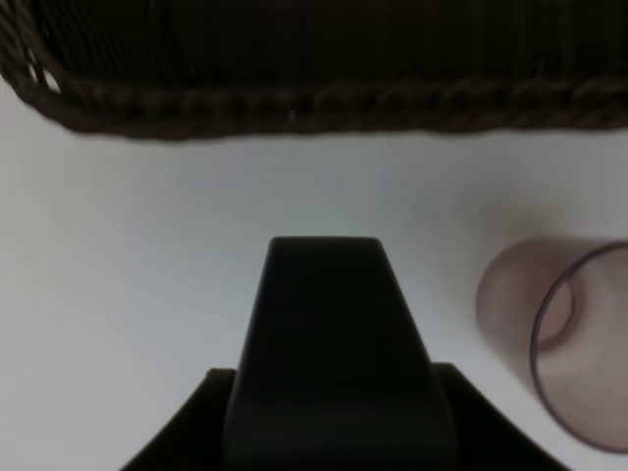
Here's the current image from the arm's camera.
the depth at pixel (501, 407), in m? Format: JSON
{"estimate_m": 0.280}
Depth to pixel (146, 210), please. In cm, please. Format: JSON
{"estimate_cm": 27.1}
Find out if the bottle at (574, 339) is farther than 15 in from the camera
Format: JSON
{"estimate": false}
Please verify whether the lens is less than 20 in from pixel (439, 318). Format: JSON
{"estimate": true}
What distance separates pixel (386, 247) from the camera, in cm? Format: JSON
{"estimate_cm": 27.1}
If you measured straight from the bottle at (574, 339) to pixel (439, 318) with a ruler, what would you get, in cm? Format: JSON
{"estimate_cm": 5.7}
